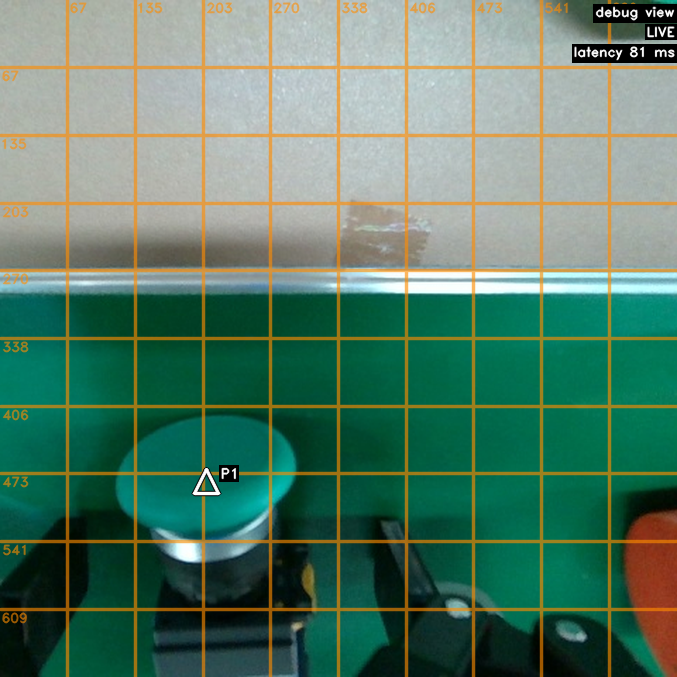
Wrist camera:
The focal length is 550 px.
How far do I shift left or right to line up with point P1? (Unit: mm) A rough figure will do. left 4
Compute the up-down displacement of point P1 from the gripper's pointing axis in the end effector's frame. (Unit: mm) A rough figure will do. up 34
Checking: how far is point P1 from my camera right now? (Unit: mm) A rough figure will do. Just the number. 118
